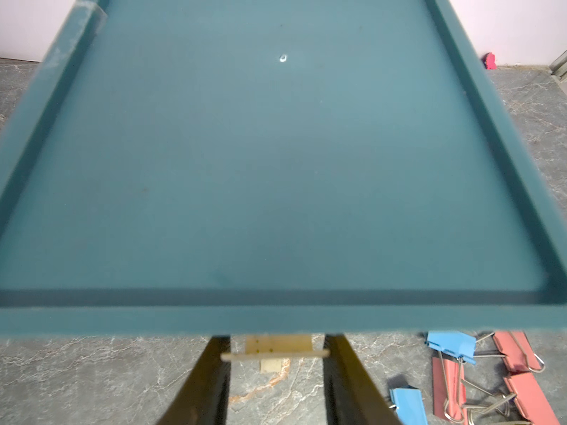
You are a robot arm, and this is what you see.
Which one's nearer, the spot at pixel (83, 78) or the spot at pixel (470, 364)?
The spot at pixel (83, 78)

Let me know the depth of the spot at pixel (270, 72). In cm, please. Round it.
10 centimeters

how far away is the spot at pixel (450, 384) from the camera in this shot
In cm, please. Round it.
26 centimeters

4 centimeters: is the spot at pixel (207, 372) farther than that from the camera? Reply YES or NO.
YES

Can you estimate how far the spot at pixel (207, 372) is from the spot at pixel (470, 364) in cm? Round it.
32 centimeters

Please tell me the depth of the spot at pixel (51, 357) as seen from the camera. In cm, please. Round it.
23 centimeters

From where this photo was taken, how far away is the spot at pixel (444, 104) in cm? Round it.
10 centimeters

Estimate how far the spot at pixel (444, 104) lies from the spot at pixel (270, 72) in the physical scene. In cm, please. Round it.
7 centimeters

